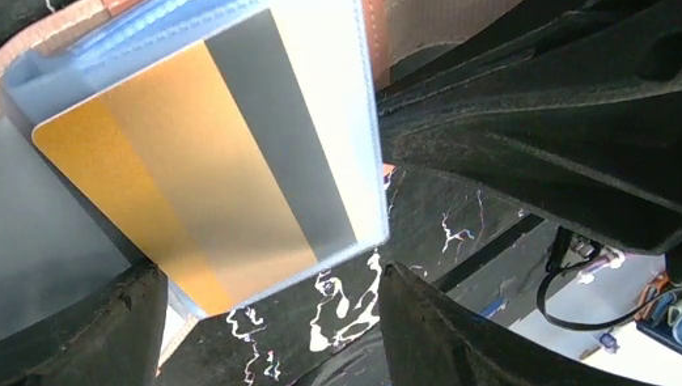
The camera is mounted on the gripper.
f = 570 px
Tell me which of the spot at <12, 369> and the spot at <536, 206> sits nearer to the lens.

The spot at <12, 369>.

Can you tell how far the spot at <295, 0> is from the camera?

10.0 cm.

the depth at the spot at <87, 73>?

9.4 cm.

